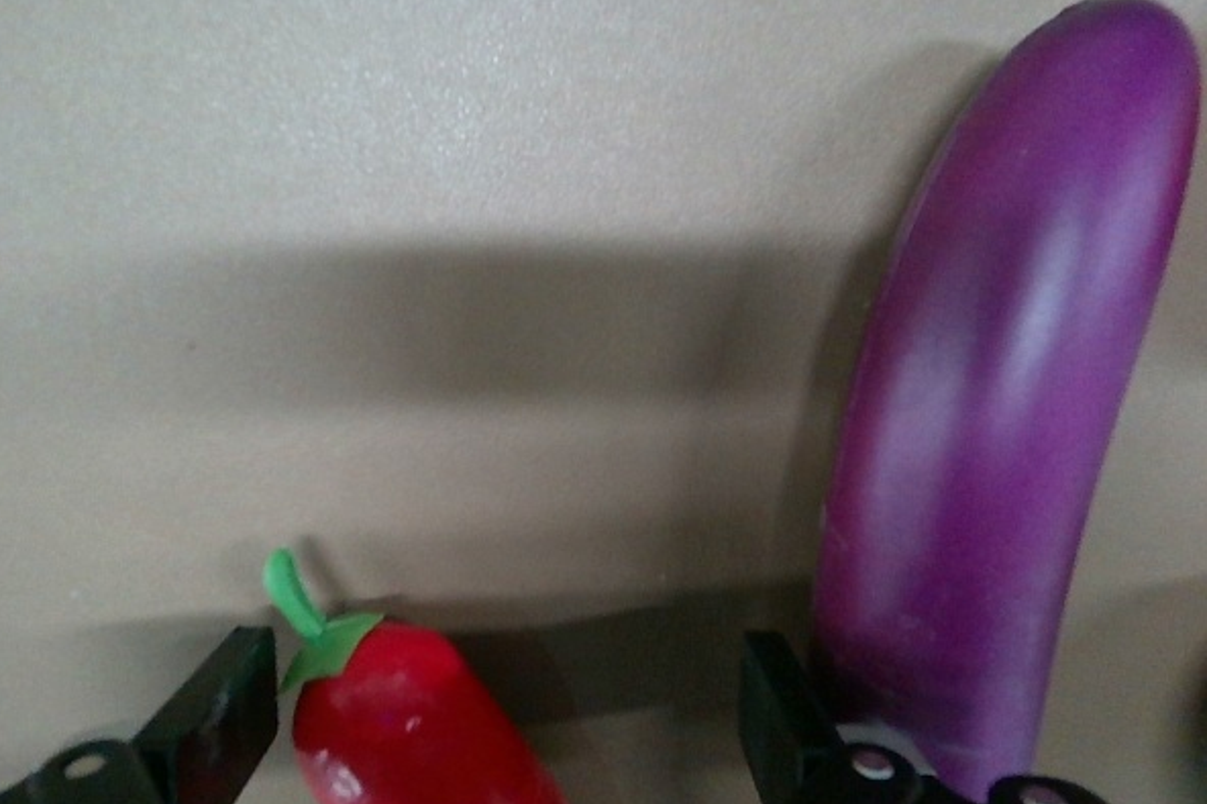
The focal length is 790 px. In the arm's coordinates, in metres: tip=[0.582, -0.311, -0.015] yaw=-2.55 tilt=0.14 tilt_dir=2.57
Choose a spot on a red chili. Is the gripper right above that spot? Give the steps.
Red chili: at (406, 745)
Spot straight below the gripper: (511, 646)
Error right in the picture ≈ -0.017 m
Error up in the picture ≈ 0.003 m
Picture right, in the arm's axes = (cos(yaw), sin(yaw)) = (cos(-2.55), sin(-2.55)) = (-0.830, -0.558)
Picture up, in the arm's axes = (-sin(yaw), cos(yaw)) = (0.558, -0.830)
Move = error right × picture right + error up × picture up = -0.017 × (-0.830, -0.558) + 0.003 × (0.558, -0.830) = (0.016, 0.007) m
Goal = tip + move = (0.582, -0.311) + (0.016, 0.007) = (0.598, -0.304) m
Distance to move = √(0.016² + 0.007²) = 0.017 m
Lined up (within 0.02 m)? 0.017 < 0.02, so yes
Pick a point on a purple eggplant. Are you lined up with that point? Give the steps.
Purple eggplant: at (1014, 303)
Spot straight below the gripper: (511, 646)
Error right in the picture ≈ 0.075 m
Error up in the picture ≈ 0.076 m
Picture right, in the arm's axes = (cos(yaw), sin(yaw)) = (cos(-2.55), sin(-2.55)) = (-0.830, -0.558)
Picture up, in the arm's axes = (-sin(yaw), cos(yaw)) = (0.558, -0.830)
Move = error right × picture right + error up × picture up = 0.075 × (-0.830, -0.558) + 0.076 × (0.558, -0.830) = (-0.020, -0.105) m
Goal = tip + move = (0.582, -0.311) + (-0.020, -0.105) = (0.562, -0.416) m
Distance to move = √((-0.020)² + (-0.105)²) = 0.107 m
Lined up (within 0.02 m)? 0.107 ≥ 0.02, so no
